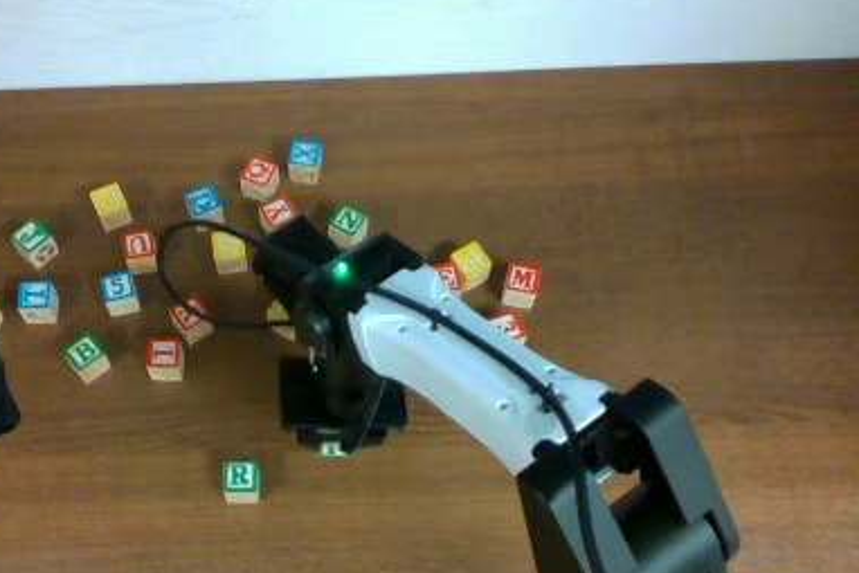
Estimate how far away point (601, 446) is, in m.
0.546
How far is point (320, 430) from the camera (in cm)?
81.8
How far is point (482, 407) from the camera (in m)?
0.566
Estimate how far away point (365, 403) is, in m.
0.795
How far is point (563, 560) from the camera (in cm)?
52.8
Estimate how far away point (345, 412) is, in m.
0.803
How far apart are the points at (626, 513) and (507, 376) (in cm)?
9.8
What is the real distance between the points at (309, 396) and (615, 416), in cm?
33.4
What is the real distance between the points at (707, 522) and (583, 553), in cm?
7.9
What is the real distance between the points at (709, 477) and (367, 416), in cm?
33.4
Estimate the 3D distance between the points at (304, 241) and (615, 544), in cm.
33.6
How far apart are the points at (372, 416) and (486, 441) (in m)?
0.241
